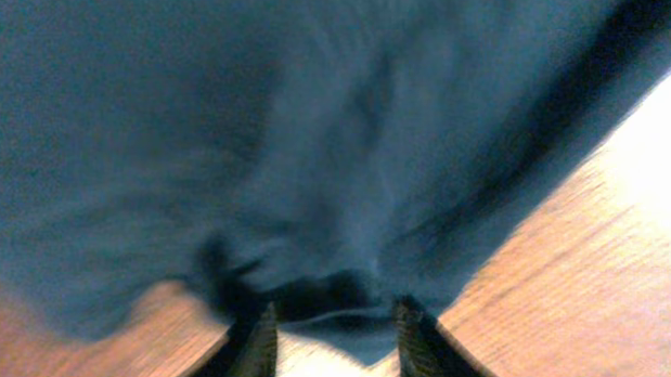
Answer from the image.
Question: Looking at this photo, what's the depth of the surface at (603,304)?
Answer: 10.4 cm

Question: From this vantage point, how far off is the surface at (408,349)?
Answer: 8.0 cm

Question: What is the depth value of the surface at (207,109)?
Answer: 12.3 cm

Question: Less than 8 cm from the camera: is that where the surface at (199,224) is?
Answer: no

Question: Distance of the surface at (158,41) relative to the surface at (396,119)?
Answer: 8.8 cm

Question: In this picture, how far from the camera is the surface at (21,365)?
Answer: 16.1 cm

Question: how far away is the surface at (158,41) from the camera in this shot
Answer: 12.4 cm

